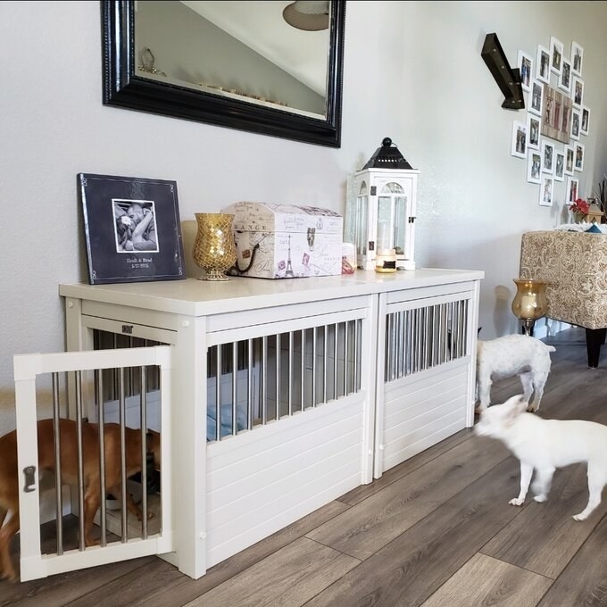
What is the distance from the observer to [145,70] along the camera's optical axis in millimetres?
1438

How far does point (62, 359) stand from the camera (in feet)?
3.46

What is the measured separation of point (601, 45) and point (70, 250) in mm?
4352

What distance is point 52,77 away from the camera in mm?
1274

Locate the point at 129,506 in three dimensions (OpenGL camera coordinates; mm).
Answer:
(-370, -433, -1320)

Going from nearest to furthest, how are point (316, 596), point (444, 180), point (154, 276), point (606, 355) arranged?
point (316, 596)
point (154, 276)
point (444, 180)
point (606, 355)

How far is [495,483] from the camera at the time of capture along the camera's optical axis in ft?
5.33

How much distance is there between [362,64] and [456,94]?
0.72m

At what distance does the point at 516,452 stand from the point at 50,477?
1.03 metres

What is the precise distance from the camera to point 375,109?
2262 mm

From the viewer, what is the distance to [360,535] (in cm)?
133

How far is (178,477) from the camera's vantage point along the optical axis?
1.16m

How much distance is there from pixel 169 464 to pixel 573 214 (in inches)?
150

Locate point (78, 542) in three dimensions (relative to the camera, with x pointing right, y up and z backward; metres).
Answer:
(-0.44, -0.47, -1.21)

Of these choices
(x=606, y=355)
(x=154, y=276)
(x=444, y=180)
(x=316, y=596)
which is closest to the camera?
(x=316, y=596)

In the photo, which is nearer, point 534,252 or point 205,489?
point 205,489

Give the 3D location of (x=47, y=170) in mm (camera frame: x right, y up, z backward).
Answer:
(-535, 279, -1295)

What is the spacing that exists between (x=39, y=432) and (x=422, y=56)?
202 centimetres

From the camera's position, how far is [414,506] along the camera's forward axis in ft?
4.85

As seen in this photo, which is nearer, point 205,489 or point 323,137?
point 205,489

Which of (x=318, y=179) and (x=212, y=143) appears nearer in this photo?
(x=212, y=143)

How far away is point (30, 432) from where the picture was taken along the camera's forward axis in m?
1.04

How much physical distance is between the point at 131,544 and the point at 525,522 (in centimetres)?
87
